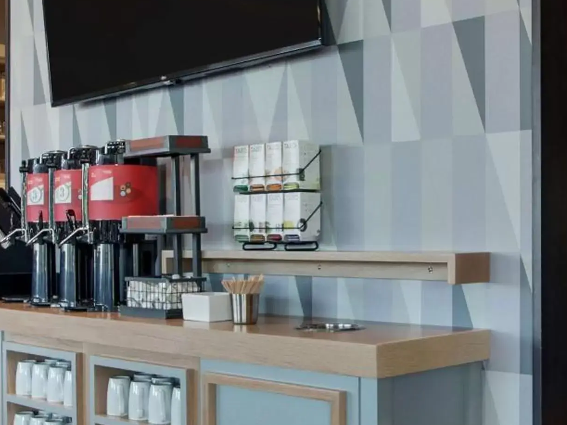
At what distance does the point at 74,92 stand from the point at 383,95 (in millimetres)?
1631

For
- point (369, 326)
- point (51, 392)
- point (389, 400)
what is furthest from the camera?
point (51, 392)

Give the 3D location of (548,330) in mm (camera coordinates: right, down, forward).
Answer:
(681, 302, 2337)

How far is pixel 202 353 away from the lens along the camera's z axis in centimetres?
247

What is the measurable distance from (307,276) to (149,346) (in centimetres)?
55

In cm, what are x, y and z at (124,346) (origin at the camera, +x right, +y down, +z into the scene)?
(-47, 40, 274)

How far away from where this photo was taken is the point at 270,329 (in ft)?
8.09

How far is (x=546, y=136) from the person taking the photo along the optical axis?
7.67 ft

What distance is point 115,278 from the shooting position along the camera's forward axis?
10.7 ft

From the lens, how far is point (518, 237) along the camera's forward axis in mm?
2374

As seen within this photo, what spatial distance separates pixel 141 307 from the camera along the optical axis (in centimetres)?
288

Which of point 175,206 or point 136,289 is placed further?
point 175,206

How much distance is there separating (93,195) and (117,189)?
0.32ft

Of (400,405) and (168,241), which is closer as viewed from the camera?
(400,405)

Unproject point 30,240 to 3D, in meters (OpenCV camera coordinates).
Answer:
(-0.99, 0.11, 3.65)

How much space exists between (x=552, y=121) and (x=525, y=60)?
6.8 inches

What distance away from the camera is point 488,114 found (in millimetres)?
2451

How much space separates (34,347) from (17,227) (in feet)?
2.91

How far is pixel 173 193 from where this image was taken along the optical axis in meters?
3.50

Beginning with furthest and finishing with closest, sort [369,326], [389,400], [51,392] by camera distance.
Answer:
1. [51,392]
2. [369,326]
3. [389,400]

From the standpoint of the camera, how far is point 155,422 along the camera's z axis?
105 inches

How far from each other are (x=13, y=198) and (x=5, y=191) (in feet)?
0.16

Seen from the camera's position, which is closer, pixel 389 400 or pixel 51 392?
pixel 389 400
